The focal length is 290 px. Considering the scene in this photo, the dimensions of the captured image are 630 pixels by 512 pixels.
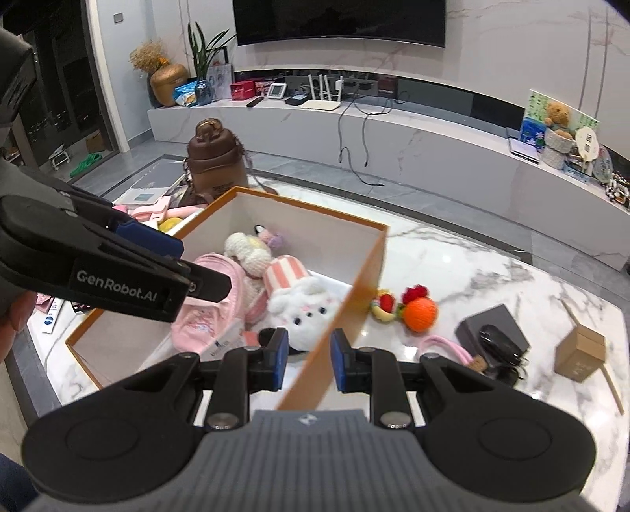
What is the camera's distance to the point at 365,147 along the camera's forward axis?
1.329m

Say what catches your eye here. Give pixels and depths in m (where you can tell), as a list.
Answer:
- dark case (508,321): 0.299 m
- orange knitted fruit (420,313): 0.321 m
- small cardboard cube (581,353)

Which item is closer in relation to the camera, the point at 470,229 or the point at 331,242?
the point at 331,242

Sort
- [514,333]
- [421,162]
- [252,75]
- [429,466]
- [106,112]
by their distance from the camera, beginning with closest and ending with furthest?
[429,466] < [514,333] < [421,162] < [252,75] < [106,112]

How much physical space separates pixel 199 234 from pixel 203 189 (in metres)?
0.199

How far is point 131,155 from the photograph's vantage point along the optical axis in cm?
204.8

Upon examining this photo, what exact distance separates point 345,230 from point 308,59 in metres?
1.540

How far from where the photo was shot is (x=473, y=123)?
1.181 meters

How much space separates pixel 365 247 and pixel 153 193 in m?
0.532

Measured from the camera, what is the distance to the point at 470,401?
5.9cm

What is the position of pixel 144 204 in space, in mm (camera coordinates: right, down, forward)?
(-369, -136, 578)

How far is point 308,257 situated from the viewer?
0.405 meters

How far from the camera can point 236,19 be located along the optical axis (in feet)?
4.147

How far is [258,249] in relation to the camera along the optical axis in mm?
362

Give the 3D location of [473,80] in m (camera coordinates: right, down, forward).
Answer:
(0.770, -0.869, 1.026)

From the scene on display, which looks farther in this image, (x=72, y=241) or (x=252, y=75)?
(x=252, y=75)

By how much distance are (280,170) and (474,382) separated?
1.561 meters

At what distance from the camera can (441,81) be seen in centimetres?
112.2
